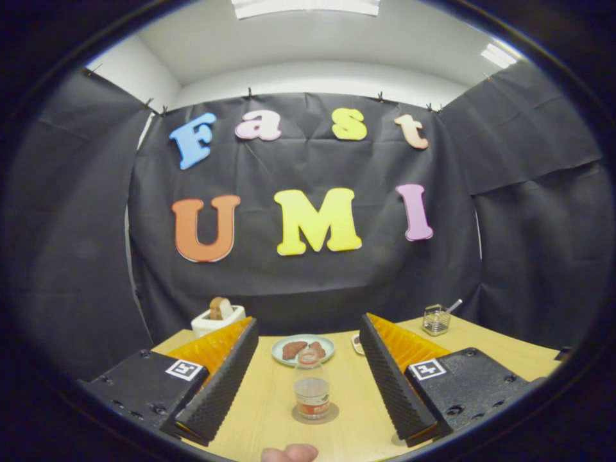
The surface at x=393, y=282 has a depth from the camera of 31 inches.
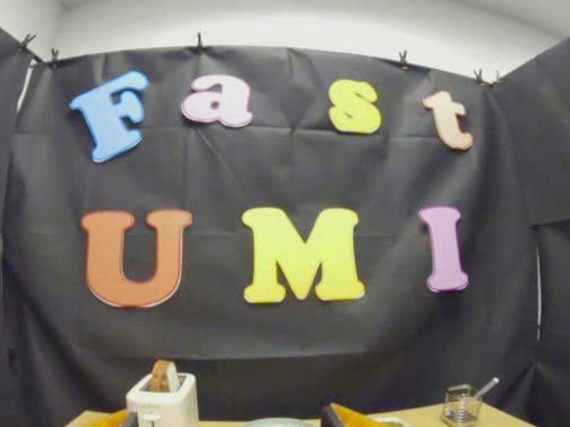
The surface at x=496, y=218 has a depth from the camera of 44 inches.
